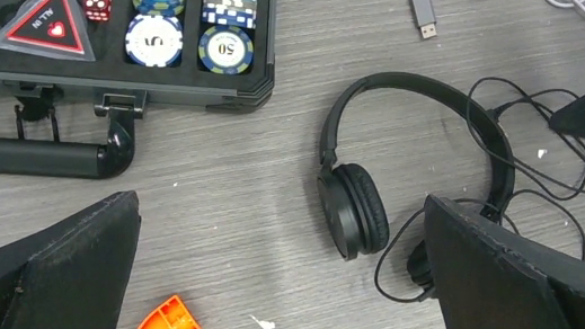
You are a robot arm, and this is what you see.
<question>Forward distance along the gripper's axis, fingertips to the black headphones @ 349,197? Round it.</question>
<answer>around 11cm</answer>
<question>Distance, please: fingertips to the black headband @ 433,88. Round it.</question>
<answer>around 30cm</answer>
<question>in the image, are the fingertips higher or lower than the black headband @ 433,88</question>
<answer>lower</answer>
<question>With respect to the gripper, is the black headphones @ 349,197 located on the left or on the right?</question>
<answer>right</answer>
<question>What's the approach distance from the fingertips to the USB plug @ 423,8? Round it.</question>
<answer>around 29cm</answer>
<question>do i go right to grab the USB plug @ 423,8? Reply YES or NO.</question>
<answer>YES</answer>
